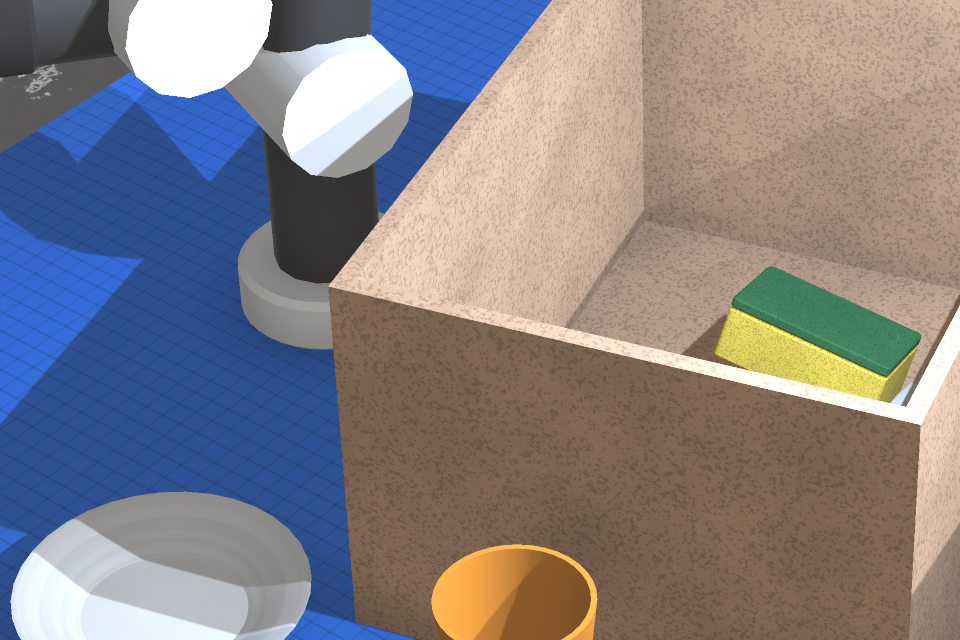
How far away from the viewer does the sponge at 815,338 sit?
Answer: 1.78 metres
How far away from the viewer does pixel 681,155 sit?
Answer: 1.96 metres
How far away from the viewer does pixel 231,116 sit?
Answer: 2.11 metres
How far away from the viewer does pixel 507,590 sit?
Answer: 1.60 metres
